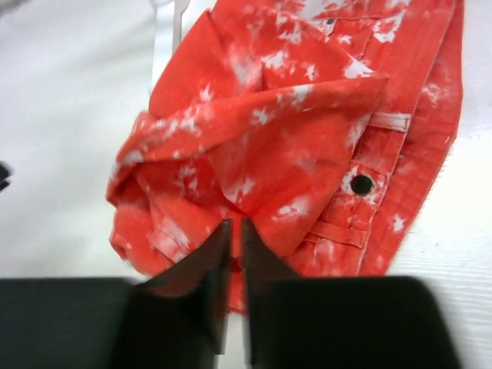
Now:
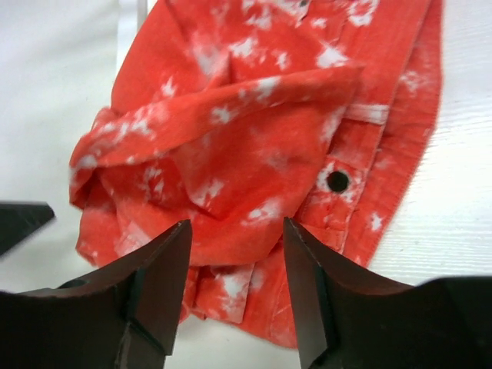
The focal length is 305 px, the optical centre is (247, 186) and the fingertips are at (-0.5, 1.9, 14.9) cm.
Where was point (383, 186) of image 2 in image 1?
[405, 190]
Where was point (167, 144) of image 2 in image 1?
[211, 140]
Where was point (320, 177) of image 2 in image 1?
[344, 181]
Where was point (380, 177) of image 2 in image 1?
[402, 181]
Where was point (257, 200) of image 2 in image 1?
[286, 198]
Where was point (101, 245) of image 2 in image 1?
[135, 238]
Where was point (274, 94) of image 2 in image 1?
[307, 99]
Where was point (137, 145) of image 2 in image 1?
[184, 141]
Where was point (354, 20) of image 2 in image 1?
[378, 37]
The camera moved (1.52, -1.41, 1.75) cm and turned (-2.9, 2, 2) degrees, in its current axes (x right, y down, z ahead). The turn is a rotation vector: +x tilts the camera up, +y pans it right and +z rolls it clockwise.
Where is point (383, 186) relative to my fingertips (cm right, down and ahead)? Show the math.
In image 1: (405, 190)
Lens distortion: small
Corrected for the turn = (405, 190) rotated by (2.9, -2, -2) degrees = (392, 169)
Disparity in y = 169 - 186 = -17 px
Pixels from centre = 169 - 186 = -17 px
Depth = (focal length * move down - pixels from centre * move ahead) / disparity = (305 * (-1.41) - (-17) * 1.75) / (-17) = (-430.05 - (-29.75)) / (-17) = -400.3 / (-17) = 23.5 cm
Right of the camera = (x - centre x) * depth / focal length = (383 - 247) * 23.5 / 305 = 10.5 cm
Down from the camera = (y - centre y) * depth / focal length = (186 - 186) * 23.5 / 305 = 0.0 cm
Offset = (right, down, depth) - fingertips = (10.5, 0.0, 23.5) - (-0.5, 1.9, 14.9) = (11.0, -1.9, 8.6) cm
Would closing now pinch that exact spot? no
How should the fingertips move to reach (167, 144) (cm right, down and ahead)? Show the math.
In image 1: (211, 140)
Lens distortion: small
Corrected for the turn = (211, 140) rotated by (2.9, -2, -2) degrees = (198, 125)
Disparity in x = 198 - 167 = 31 px
Pixels from centre = 198 - 247 = -49 px
Depth = (focal length * move right - pixels from centre * move ahead) / disparity = (305 * 1.52 - (-49) * 1.75) / 31 = (463.6 - (-85.75)) / 31 = 549.35 / 31 = 17.7 cm
Right of the camera = (x - centre x) * depth / focal length = (167 - 247) * 17.7 / 305 = -4.6 cm
Down from the camera = (y - centre y) * depth / focal length = (144 - 186) * 17.7 / 305 = -2.4 cm
Offset = (right, down, depth) - fingertips = (-4.6, -2.4, 17.7) - (-0.5, 1.9, 14.9) = (-4.1, -4.3, 2.8) cm
Would closing now pinch that exact spot? no
